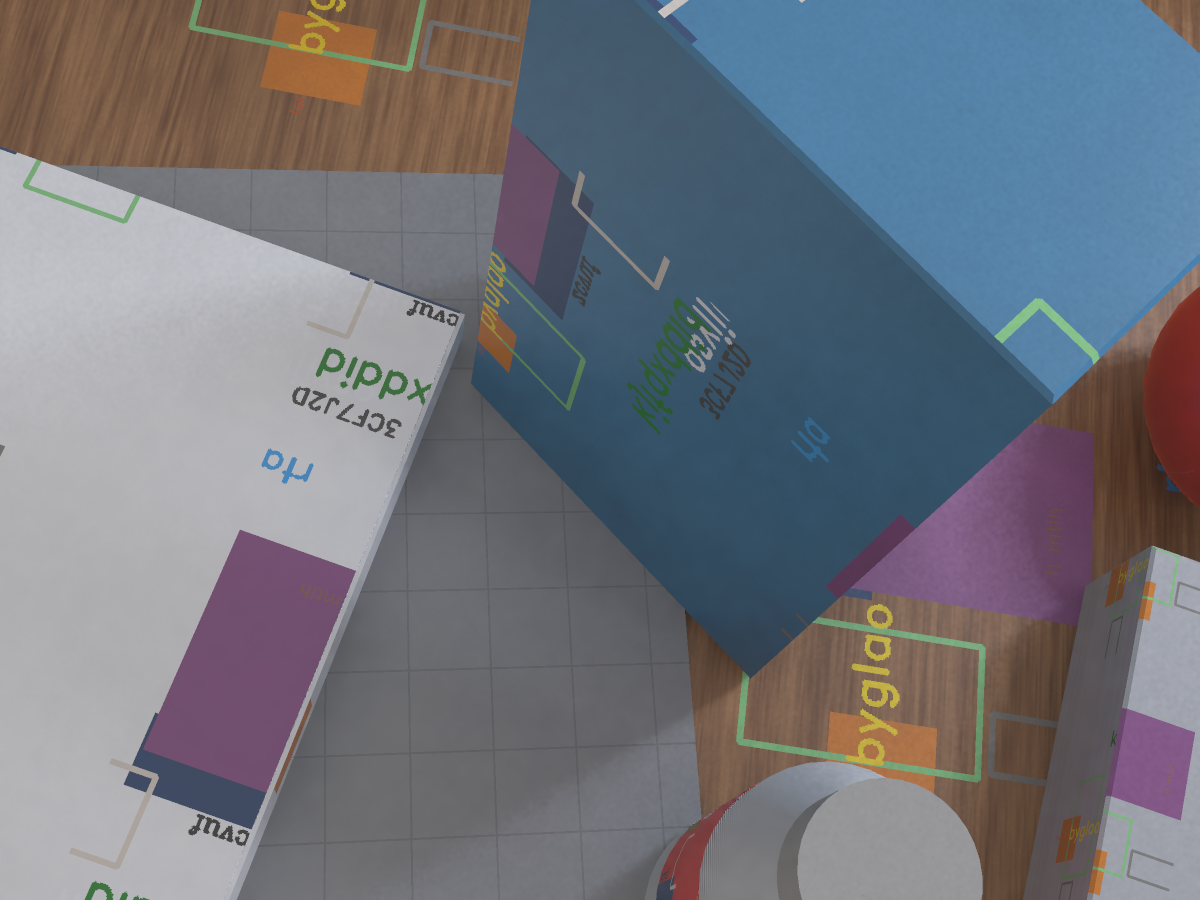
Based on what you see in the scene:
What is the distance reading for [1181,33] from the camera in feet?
1.433

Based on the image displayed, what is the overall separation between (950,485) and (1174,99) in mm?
63

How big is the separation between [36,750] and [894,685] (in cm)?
18.9

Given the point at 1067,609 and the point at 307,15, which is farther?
the point at 307,15

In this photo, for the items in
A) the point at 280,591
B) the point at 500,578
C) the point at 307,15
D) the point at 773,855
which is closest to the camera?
the point at 773,855

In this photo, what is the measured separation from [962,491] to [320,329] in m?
0.160

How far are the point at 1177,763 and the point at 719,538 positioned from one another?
0.110m

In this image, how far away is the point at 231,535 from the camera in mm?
330

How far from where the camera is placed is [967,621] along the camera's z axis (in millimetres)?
365

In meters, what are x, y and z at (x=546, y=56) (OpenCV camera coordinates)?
(-0.008, -0.061, 0.235)

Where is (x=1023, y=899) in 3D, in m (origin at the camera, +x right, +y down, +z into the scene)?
(0.095, 0.101, 0.342)

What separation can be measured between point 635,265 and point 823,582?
71mm

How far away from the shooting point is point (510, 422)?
0.361 meters

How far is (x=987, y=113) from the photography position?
8.19 inches

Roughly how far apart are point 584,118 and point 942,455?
76 millimetres

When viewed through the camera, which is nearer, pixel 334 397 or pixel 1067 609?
pixel 334 397

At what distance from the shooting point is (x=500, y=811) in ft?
1.088

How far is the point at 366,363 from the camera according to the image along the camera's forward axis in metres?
0.348

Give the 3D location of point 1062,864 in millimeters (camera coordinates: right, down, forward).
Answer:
(99, 89, 328)

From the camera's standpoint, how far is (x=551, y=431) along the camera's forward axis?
343 millimetres

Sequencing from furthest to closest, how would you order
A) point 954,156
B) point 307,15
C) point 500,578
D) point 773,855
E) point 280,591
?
1. point 307,15
2. point 500,578
3. point 280,591
4. point 773,855
5. point 954,156

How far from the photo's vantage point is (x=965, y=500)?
37.6cm
